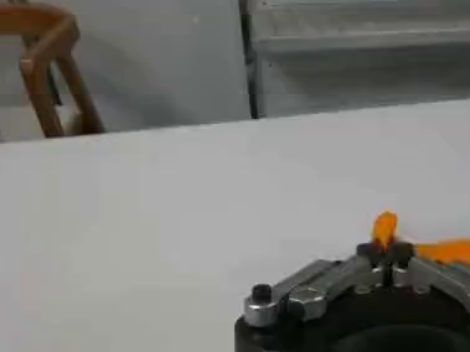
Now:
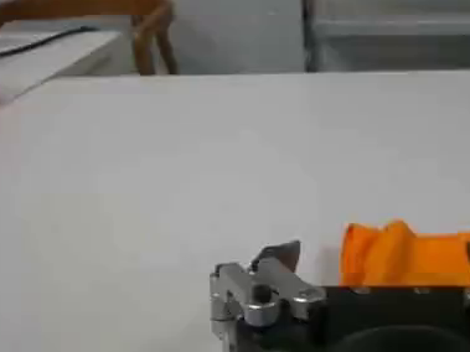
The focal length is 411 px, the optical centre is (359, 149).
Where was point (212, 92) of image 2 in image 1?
[132, 161]
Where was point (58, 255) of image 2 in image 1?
out of view
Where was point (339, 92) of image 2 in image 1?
[312, 146]
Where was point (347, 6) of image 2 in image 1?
[288, 16]
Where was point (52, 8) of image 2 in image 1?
out of view
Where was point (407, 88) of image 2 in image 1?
[398, 133]
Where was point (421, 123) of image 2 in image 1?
[435, 190]
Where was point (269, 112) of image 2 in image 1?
[221, 191]
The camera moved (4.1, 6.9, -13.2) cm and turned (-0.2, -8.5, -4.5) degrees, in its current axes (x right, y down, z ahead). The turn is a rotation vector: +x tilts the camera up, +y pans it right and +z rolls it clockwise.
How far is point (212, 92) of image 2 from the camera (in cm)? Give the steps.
Same point in image 1: (132, 161)
Lens distortion: small
Corrected for the turn = (132, 161) rotated by (0.2, 8.5, 4.5) degrees = (206, 144)
Disparity in y = 144 - 92 = 52 px
Pixels from centre = 144 - 149 = -5 px
Depth = (focal length * move down - pixels from centre * move ahead) / disparity = (411 * 6.9 - (-5) * (-13.2)) / 52 = (2835.9 - 66) / 52 = 2769.9 / 52 = 53.3 cm
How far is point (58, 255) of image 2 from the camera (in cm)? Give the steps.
Same point in image 1: out of view, so can't triangulate
Depth ≈ 26.9 cm
